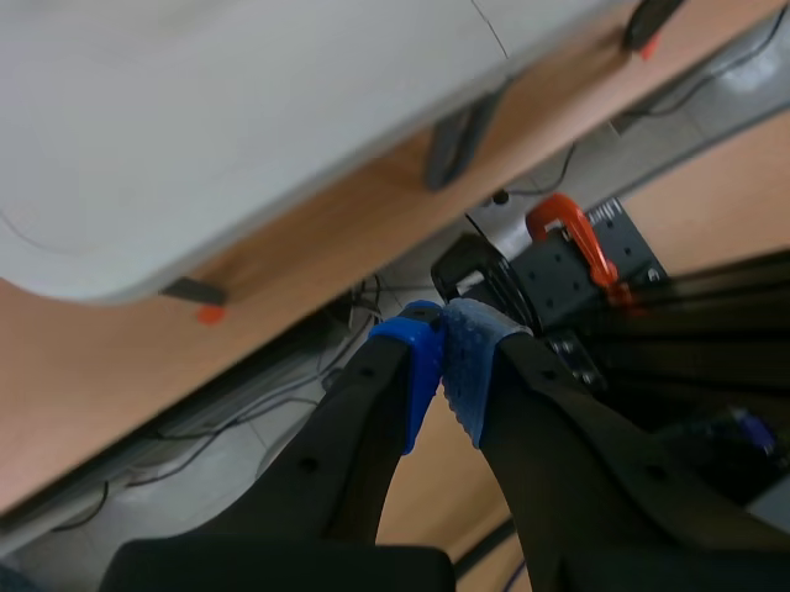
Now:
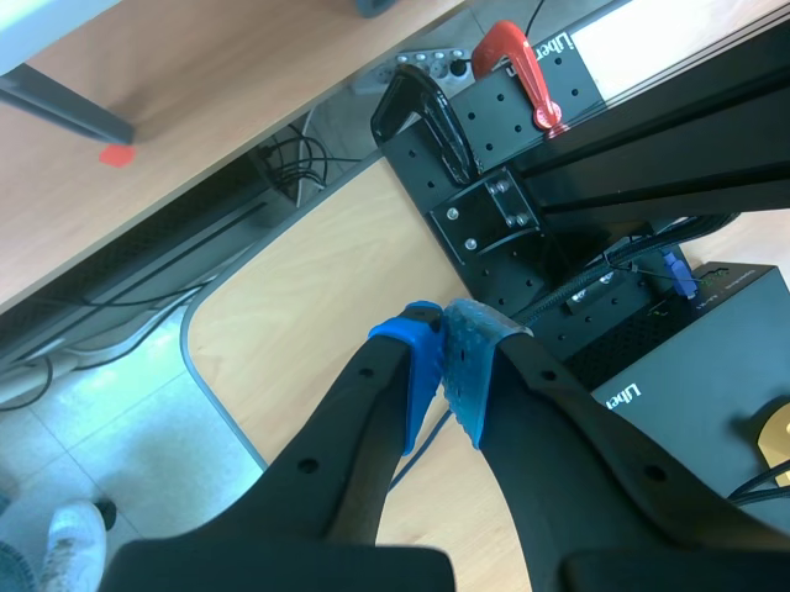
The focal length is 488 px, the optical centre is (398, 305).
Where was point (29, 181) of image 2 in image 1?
[132, 339]
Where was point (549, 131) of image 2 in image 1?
[607, 288]
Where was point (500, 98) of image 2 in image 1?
[558, 258]
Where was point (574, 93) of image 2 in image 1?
[627, 251]
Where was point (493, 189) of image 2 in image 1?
[557, 346]
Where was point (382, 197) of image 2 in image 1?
hidden
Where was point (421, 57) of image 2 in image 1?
hidden
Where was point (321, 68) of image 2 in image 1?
[393, 235]
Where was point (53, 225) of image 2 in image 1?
[148, 377]
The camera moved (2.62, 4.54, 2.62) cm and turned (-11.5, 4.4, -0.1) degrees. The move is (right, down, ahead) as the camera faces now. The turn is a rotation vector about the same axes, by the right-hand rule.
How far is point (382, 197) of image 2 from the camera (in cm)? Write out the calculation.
Match in image 1: hidden, so can't triangulate
Depth by eye ~ 41.6 cm
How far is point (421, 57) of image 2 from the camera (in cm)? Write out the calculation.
Match in image 1: hidden, so can't triangulate
Depth by eye ~ 106.6 cm
